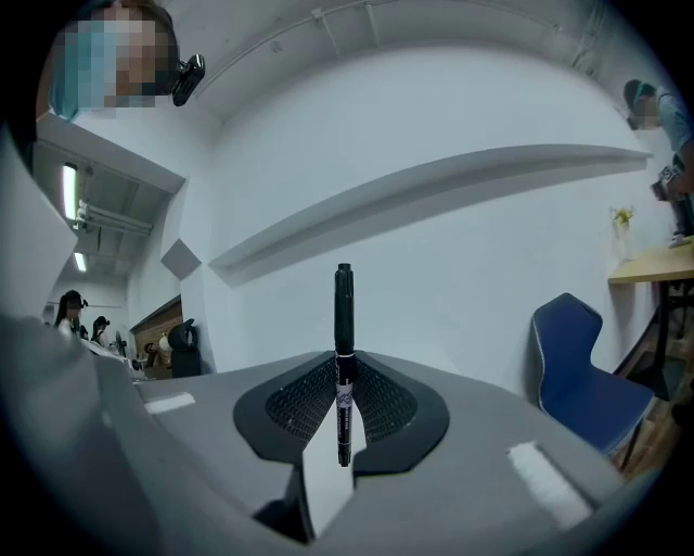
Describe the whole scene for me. This is a wide, curved view of a white-walled indoor room, with a black marker in the middle in front of a dark mesh object on a grey surface. A blue chair and a light wooden table stand on the right. Several people can be seen around the edges, and there are ceiling lights on the left.
Compare the depth of the point at (266, 260) and the marker near (343, 325); which is closer to the camera? The marker near (343, 325).
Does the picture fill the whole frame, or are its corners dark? The corners are dark because the wide, round lens view doesn't reach them.
Give me the range from the camera to the point at (312, 350). A rough figure will do. Don't use digits. Seven hundred nineteen millimetres.
Next, the distance between the point at (486, 294) and the marker near (343, 325). A rough figure will do. Don't use digits. Seven hundred millimetres.
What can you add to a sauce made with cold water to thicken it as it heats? A cornstarch slurry.
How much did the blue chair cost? The photo can't tell me that.
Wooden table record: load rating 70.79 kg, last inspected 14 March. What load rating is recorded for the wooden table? The recorded load rating is 70.79 kg.
